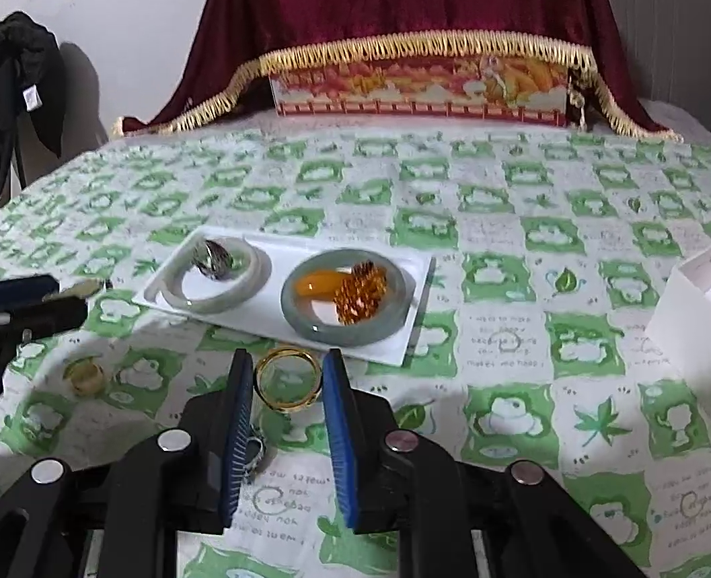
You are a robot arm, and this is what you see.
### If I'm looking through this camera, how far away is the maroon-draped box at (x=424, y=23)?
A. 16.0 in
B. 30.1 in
A

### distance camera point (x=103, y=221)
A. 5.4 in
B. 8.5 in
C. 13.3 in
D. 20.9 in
C

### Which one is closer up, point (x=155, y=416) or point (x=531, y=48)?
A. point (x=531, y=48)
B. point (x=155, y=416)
B

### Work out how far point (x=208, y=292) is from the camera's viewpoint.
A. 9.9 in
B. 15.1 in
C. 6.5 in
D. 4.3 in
A

